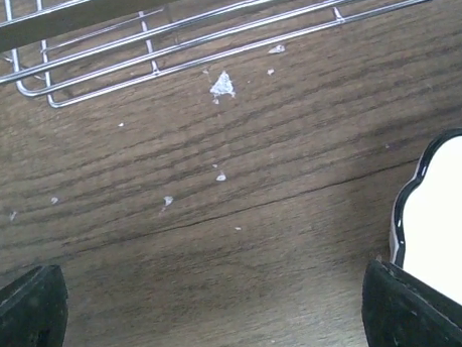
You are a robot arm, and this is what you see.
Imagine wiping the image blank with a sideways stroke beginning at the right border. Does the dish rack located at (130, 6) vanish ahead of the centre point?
No

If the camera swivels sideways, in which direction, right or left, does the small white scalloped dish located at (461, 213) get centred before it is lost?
Right

